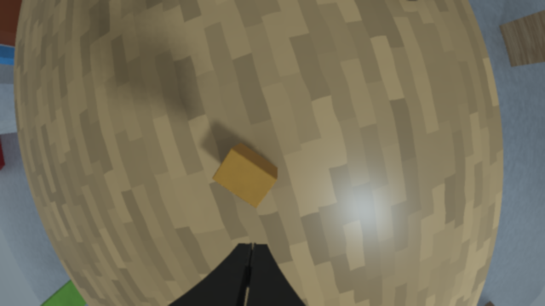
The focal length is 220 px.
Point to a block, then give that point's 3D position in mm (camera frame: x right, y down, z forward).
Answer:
(246, 174), at (-23, 19, 195)

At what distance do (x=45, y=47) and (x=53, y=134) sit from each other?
0.182 meters

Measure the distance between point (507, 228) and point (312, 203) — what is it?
7.520 feet

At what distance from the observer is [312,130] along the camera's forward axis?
0.777ft

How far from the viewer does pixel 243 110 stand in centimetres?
23.6

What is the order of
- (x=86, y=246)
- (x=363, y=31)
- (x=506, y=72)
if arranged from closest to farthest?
(x=363, y=31) → (x=86, y=246) → (x=506, y=72)

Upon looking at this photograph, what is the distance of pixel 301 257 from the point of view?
0.855ft

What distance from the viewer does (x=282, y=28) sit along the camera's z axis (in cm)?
22.1

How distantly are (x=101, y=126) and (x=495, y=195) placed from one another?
2.092ft

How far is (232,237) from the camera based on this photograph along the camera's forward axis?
0.850ft

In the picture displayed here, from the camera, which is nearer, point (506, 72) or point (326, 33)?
point (326, 33)

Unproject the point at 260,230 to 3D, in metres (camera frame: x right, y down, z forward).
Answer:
(-0.015, 0.094, 0.256)

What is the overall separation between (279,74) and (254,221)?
0.563 feet

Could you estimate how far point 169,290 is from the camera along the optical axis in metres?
0.280

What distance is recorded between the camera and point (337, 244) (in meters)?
0.256

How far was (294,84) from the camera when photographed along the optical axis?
230 mm

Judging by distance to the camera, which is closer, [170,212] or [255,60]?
[255,60]

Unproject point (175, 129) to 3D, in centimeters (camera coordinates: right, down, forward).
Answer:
(-11.3, -2.7, 24.2)
